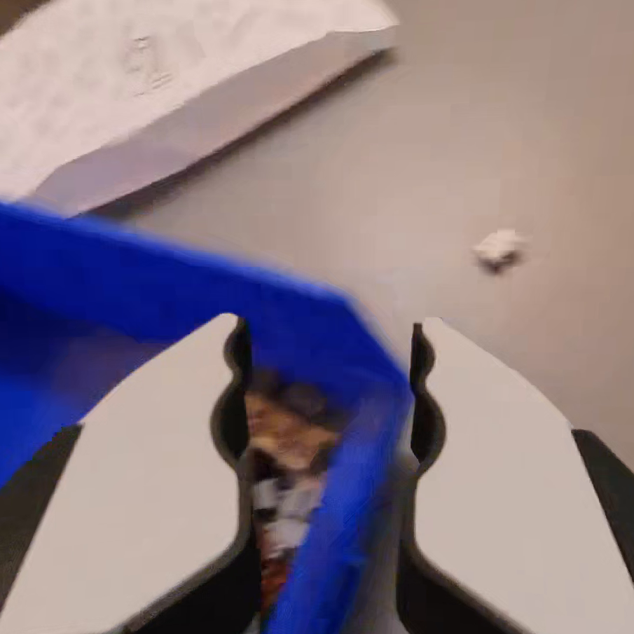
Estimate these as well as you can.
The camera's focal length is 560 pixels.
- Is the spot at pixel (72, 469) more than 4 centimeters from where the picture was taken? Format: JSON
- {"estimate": true}
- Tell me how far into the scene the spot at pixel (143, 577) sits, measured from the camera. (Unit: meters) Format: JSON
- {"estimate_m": 0.066}
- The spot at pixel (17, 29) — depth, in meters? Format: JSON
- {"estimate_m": 0.398}
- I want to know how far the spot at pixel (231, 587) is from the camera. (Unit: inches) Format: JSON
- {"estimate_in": 2.7}
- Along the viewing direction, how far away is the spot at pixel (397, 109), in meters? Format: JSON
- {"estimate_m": 0.303}
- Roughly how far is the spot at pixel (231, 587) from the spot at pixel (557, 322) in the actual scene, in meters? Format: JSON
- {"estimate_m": 0.204}
